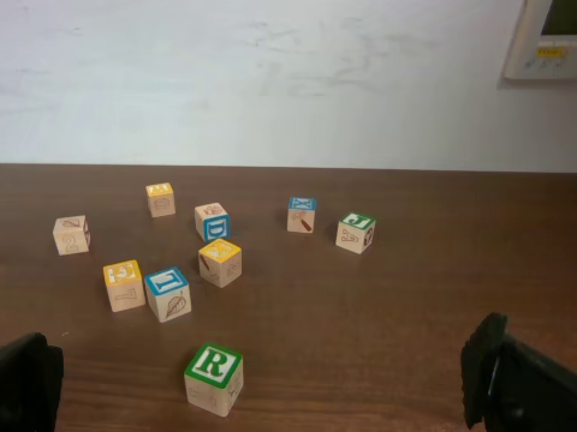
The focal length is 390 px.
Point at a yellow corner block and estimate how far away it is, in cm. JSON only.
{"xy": [122, 271], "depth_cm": 34.7}
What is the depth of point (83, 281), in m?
0.38
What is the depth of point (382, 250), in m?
0.42
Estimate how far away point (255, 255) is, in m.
0.42
